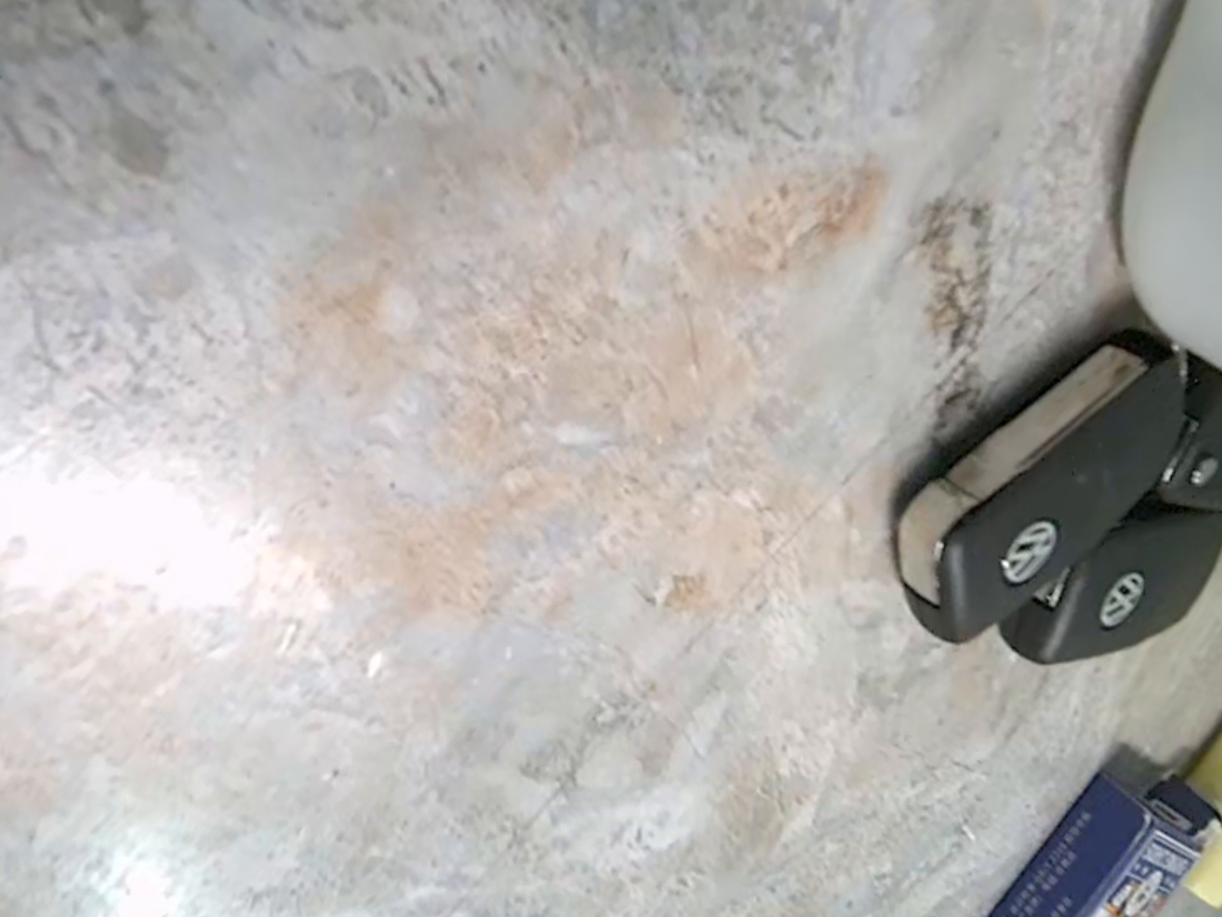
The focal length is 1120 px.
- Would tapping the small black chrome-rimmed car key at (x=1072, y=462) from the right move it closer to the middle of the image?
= yes
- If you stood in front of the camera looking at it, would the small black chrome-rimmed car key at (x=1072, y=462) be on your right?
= no
